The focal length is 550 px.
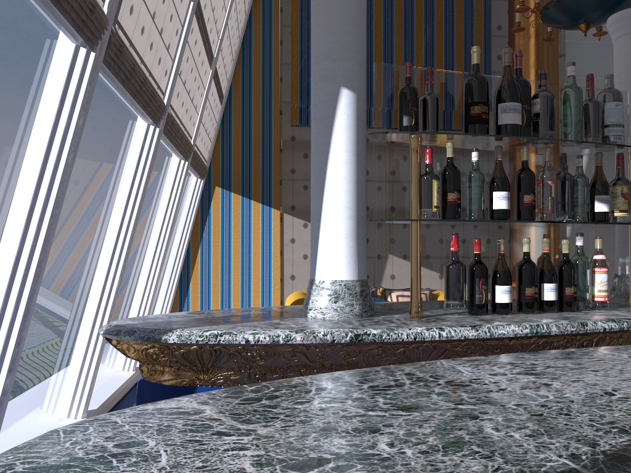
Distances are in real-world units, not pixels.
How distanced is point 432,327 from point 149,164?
299cm

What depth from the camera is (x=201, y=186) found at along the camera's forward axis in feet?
22.4

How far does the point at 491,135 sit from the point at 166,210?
426 centimetres

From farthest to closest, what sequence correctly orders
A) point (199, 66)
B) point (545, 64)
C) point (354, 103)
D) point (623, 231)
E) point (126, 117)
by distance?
point (126, 117) > point (545, 64) > point (199, 66) > point (623, 231) > point (354, 103)

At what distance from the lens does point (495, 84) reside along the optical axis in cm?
190

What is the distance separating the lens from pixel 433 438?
60 centimetres

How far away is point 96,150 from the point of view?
23.1 metres

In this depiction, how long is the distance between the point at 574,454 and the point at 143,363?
49.0 inches

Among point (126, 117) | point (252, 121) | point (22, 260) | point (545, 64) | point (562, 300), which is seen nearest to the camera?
point (562, 300)

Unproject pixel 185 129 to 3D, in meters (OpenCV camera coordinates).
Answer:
(-1.29, -1.03, 4.97)

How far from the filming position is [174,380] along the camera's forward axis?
150cm

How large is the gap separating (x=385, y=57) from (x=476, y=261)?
232 inches

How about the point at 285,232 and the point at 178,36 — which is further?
the point at 285,232

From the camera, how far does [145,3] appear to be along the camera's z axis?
2976 mm

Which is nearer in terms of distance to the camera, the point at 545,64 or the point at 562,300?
the point at 562,300

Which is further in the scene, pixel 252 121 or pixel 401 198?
pixel 252 121

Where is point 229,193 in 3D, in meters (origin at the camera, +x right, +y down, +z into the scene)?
(-1.24, -0.62, 6.95)

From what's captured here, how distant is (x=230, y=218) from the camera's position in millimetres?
6947

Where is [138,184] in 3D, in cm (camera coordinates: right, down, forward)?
(-134, -41, 389)

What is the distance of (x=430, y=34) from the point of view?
716 cm

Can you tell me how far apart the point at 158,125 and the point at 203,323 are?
2.73 meters

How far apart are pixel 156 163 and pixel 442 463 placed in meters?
25.4

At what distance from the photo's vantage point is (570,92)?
5.86 ft
